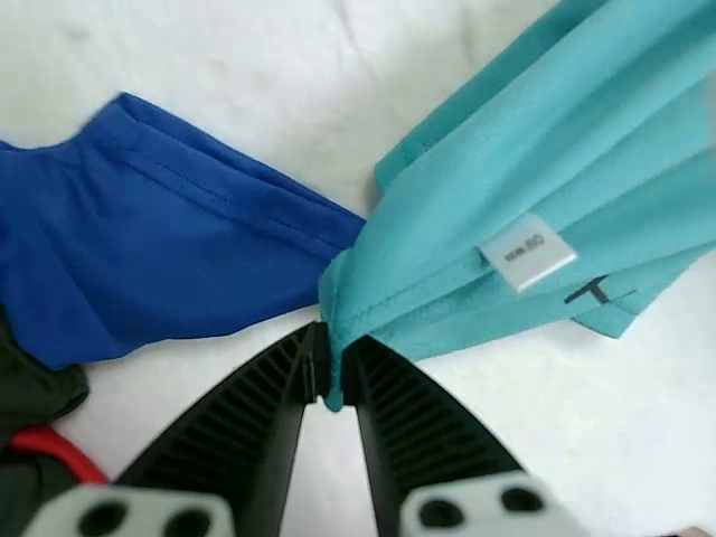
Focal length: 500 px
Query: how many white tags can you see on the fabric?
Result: there's one white tag.
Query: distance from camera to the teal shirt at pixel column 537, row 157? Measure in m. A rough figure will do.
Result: 0.14m.
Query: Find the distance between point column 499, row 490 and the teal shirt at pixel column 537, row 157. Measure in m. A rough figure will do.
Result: 0.09m.
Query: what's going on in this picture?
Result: a black two-fingered gripper is pinching a piece of teal fabric over a white surface, with dark blue fabric and some dark green and red material off to the left.
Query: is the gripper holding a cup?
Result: no, it's holding a piece of cloth.
